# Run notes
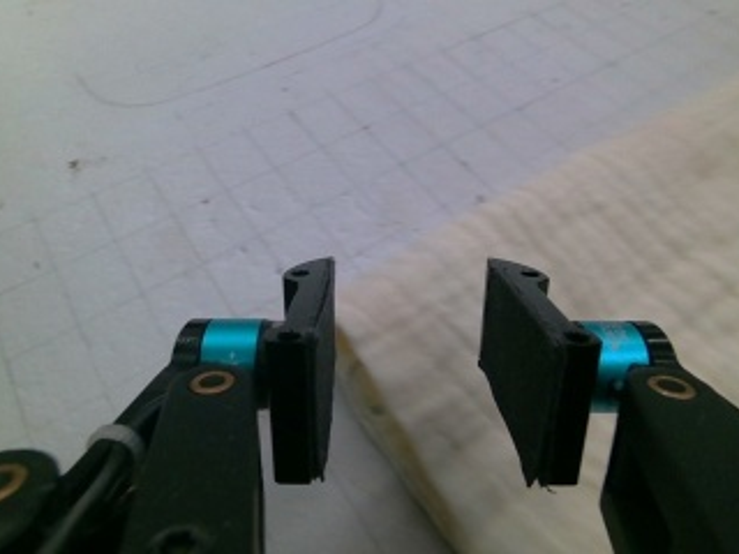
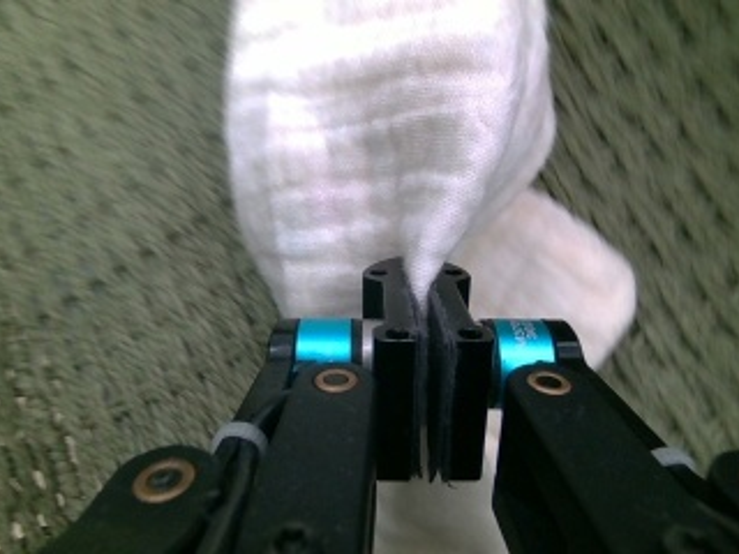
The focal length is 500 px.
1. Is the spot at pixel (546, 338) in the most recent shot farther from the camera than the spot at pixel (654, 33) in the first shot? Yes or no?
no
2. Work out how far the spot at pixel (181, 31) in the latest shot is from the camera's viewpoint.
approx. 159mm
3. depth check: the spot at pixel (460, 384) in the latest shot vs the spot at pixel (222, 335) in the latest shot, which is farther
the spot at pixel (222, 335) in the latest shot
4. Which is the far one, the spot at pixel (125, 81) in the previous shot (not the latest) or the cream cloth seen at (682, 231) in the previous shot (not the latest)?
the spot at pixel (125, 81) in the previous shot (not the latest)
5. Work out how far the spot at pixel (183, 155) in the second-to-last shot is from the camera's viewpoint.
approx. 182mm
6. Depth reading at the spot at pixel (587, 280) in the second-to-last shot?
approx. 160mm
